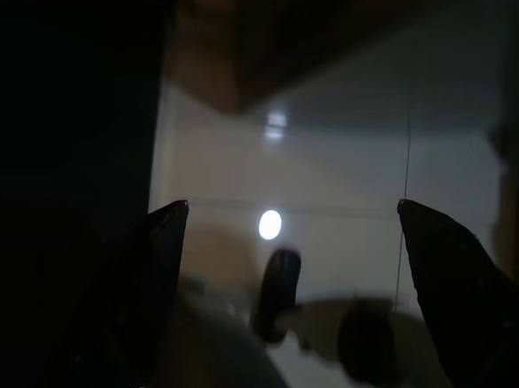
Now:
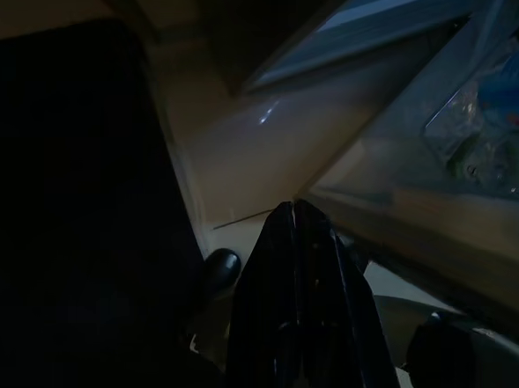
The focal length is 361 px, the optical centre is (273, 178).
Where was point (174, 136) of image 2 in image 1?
[178, 87]
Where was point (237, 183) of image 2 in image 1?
[218, 152]
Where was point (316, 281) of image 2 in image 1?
on the gripper
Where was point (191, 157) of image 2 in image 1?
[186, 112]
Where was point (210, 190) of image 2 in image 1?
[190, 148]
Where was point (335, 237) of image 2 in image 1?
on the gripper
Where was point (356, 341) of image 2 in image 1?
on the gripper
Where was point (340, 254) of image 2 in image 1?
on the gripper
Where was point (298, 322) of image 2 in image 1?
on the gripper
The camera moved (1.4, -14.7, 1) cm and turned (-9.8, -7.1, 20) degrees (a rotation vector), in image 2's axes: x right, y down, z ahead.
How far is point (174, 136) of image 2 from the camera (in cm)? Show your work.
In image 1: (178, 87)
Lens distortion: small
With the camera's turn undone = (178, 87) rotated by (9.8, 7.1, -20) degrees = (184, 55)
Shift in y = 55 − 136 = -81 px
Pixels from centre = 55 − 178 = -123 px
Depth = (focal length × move down − pixels from centre × move ahead) / shift = (361 × (-14.7) − (-123) × 1) / (-81) = (-5306.7 − (-123)) / (-81) = -5183.7 / (-81) = 64.0 cm
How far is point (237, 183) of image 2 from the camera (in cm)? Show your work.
In image 1: (218, 152)
Lens distortion: small
With the camera's turn undone = (218, 152) rotated by (9.8, 7.1, -20) degrees = (245, 104)
Shift in y = 104 − 183 = -79 px
Pixels from centre = 104 − 178 = -74 px
Depth = (focal length × move down − pixels from centre × move ahead) / shift = (361 × (-14.7) − (-74) × 1) / (-79) = (-5306.7 − (-74)) / (-79) = -5232.7 / (-79) = 66.2 cm
